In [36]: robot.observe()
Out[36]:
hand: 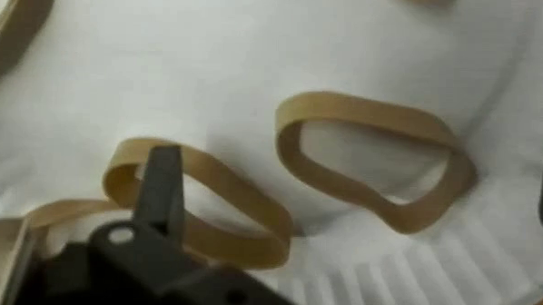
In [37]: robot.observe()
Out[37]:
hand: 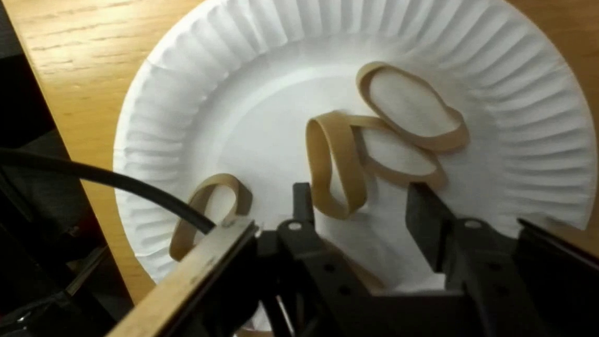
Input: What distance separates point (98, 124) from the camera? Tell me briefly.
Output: Roughly 194 mm.
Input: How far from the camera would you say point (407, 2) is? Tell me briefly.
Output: 153 mm, roughly.
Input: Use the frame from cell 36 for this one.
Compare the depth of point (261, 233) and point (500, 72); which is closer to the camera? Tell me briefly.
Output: Closer: point (500, 72)
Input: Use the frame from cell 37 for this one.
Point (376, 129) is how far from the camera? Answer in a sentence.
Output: Point (376, 129) sits about 178 mm away.
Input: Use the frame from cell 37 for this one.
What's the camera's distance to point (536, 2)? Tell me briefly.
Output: Maybe 154 mm.
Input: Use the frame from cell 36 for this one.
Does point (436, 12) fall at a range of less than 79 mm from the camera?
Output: no
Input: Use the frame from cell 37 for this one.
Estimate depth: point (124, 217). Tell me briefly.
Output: Around 205 mm.
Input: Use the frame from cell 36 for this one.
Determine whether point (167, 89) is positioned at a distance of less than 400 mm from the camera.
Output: yes
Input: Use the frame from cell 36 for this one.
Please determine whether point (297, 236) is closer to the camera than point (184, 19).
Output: no
